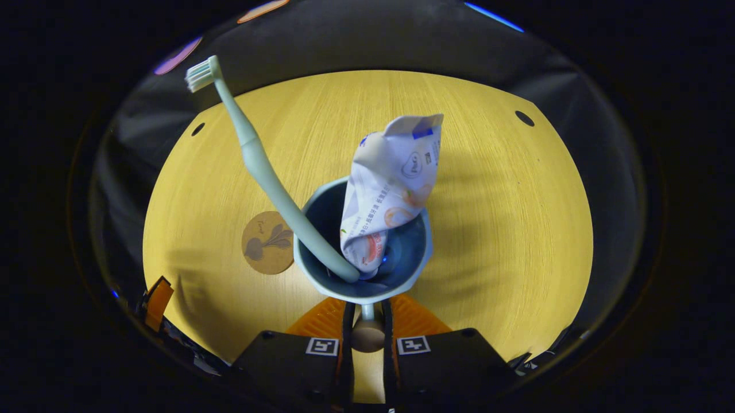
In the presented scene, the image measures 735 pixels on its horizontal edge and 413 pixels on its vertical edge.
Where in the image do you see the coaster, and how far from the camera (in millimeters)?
(267,242), 183 millimeters

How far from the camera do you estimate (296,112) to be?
250mm

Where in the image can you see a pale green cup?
(417, 256)

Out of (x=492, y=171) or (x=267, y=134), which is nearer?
(x=492, y=171)

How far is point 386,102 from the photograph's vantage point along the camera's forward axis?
24.1 centimetres

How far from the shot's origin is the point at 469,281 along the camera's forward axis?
0.158 metres

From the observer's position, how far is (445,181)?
0.625 feet

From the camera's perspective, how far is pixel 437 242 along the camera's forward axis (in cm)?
17.3

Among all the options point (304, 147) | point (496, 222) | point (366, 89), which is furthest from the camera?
point (366, 89)

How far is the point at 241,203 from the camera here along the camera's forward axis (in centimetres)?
20.7

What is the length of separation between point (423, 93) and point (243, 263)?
40.1 cm

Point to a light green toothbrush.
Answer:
[258, 155]

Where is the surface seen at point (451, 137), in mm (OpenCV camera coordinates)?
(112, -112, 209)

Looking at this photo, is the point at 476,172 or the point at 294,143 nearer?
the point at 476,172

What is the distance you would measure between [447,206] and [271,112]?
1.107 ft

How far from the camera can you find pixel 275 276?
0.176m

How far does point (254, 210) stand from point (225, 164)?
0.137 metres

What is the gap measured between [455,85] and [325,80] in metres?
0.268

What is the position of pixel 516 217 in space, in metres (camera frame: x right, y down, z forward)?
(0.182, 0.009, 0.171)

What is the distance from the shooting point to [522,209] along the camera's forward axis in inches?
6.78

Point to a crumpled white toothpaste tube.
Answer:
(390, 189)
